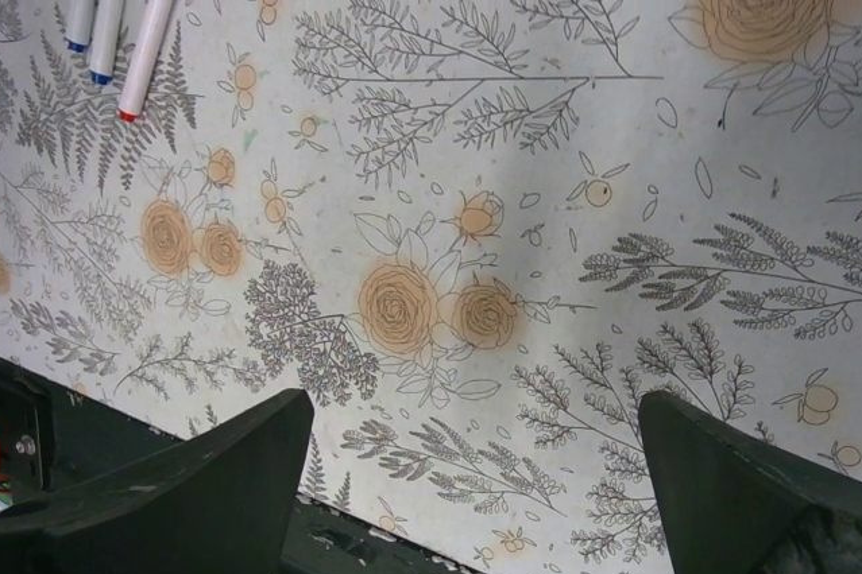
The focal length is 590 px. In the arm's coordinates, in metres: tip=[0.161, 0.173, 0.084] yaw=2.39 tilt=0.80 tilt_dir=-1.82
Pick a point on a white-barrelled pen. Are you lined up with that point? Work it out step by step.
White-barrelled pen: pixel (151, 37)
Where the gripper would land if lowered straight down: (571, 342)
Offset right in the image ≈ -0.212 m
Offset up in the image ≈ 0.133 m
Image right, in the arm's axes = (cos(yaw), sin(yaw)) = (cos(2.39), sin(2.39)) = (-0.731, 0.683)
Image up, in the arm's axes = (-sin(yaw), cos(yaw)) = (-0.683, -0.731)
Move = offset right · image right + offset up · image up = -0.212 · (-0.731, 0.683) + 0.133 · (-0.683, -0.731) = (0.064, -0.242) m
Target = tip + move = (0.161, 0.173) + (0.064, -0.242) = (0.225, -0.069) m
Distance to move = √(0.064² + (-0.242)²) = 0.250 m
Lined up (within 0.02 m)? 0.250 ≥ 0.02, so no
